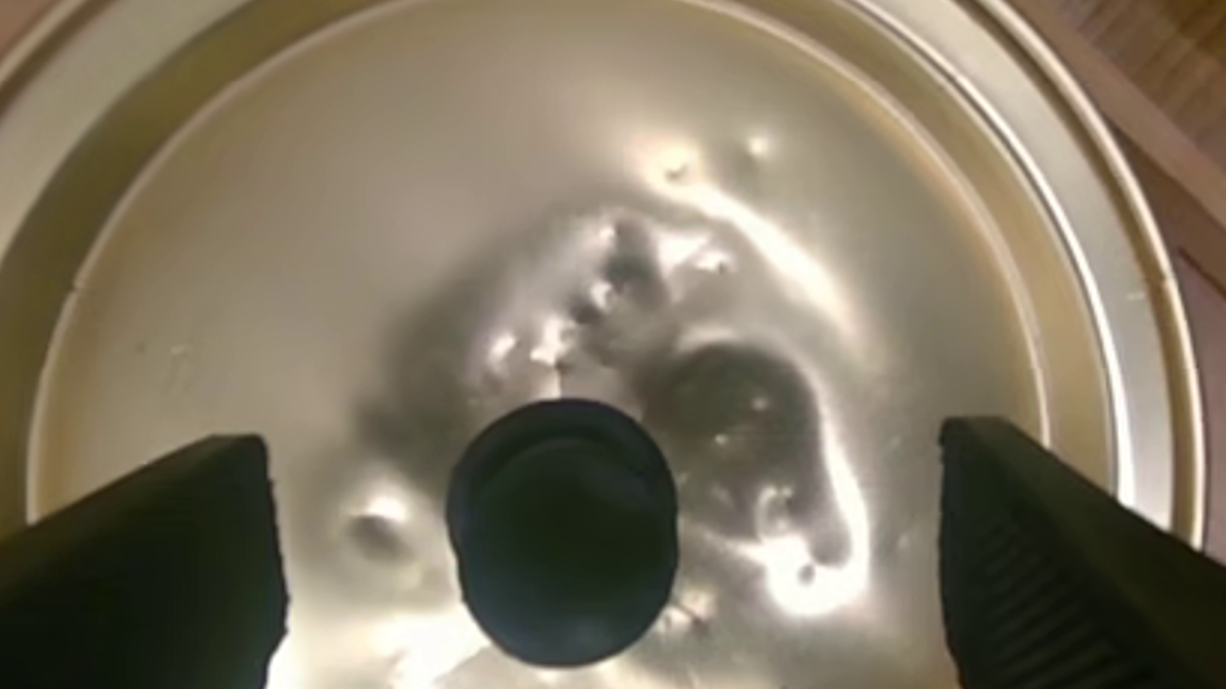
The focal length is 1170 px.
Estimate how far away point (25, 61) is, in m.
0.133
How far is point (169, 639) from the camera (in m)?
0.098
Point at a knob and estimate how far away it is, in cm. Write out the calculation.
Position in the image: (562, 531)
Endpoints: (448, 533), (675, 533)
Span in the image = 675 - 448 = 227 px
Real span: about 2.4 cm
Depth = focal length * real span / span in the image = 1170 * 2.4 / 227 = 12.4 cm
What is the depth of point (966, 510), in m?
0.113
